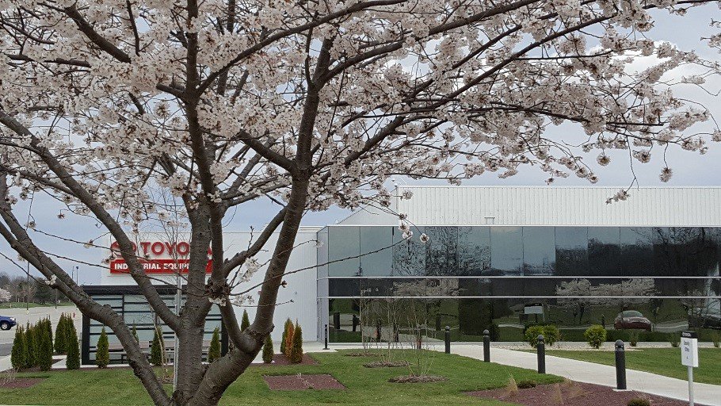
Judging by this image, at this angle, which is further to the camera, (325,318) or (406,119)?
(325,318)

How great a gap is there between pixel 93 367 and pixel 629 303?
1881cm

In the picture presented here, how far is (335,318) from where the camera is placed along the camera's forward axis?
2680 cm

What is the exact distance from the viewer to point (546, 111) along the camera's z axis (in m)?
3.96

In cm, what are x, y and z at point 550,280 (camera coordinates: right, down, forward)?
(710, 289, 2700)

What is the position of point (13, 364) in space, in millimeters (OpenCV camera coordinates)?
(-8612, 3996, 17891)

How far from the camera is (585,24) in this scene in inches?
132

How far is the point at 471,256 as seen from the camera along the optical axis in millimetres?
27078

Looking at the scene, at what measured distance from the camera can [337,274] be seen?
87.9ft

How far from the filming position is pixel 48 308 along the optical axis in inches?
2958

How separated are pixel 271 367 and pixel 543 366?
6797 millimetres

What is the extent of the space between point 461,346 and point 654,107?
870 inches

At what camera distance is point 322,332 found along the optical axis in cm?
2816

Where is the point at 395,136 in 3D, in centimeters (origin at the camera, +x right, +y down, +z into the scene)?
(26, -50, 541)

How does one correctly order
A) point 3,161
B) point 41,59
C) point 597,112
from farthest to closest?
1. point 3,161
2. point 597,112
3. point 41,59

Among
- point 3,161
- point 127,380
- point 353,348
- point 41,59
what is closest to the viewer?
point 41,59

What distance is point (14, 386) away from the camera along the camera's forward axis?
14594mm

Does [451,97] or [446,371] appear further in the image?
[446,371]

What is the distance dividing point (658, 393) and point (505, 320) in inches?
565

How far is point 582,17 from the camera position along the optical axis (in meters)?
3.50

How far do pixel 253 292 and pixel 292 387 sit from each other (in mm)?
10607

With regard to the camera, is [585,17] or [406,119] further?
[406,119]

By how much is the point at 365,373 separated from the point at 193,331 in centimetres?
1284
